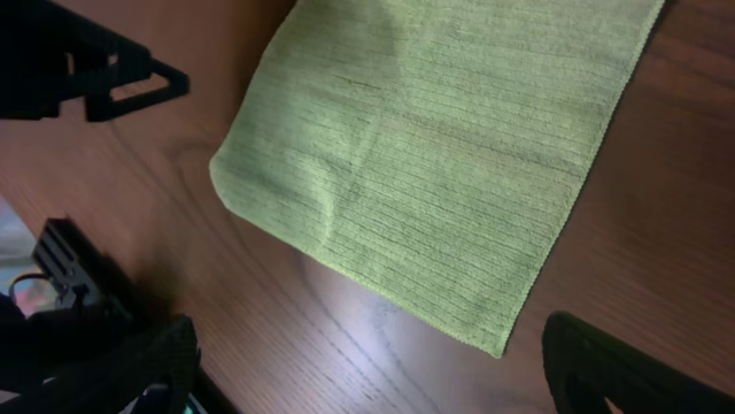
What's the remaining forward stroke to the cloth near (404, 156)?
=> ~21.4 centimetres
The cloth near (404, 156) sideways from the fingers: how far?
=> right by 3.1 centimetres
